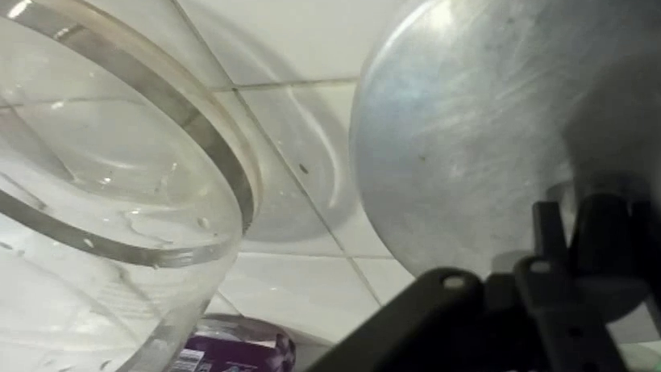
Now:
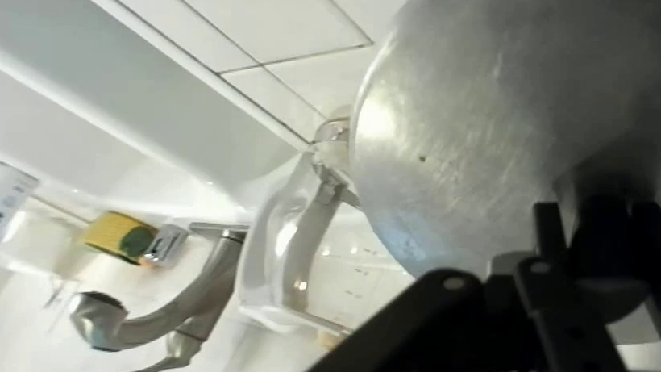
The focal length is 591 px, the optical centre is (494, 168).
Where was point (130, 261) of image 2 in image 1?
out of view
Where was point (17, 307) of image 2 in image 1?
out of view
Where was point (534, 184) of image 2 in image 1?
moved
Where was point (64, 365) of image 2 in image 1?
out of view
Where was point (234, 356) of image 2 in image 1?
out of view
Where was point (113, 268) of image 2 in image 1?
out of view
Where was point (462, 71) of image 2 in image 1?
moved
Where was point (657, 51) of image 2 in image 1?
moved
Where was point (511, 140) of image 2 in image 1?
moved
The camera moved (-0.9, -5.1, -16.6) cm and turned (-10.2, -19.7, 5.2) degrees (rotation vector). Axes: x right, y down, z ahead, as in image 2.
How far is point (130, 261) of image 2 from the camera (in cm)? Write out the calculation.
Same point in image 1: out of view, so can't triangulate
Estimated depth ≈ 119.0 cm
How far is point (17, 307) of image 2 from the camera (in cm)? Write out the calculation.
Same point in image 1: out of view, so can't triangulate
Estimated depth ≈ 136.0 cm
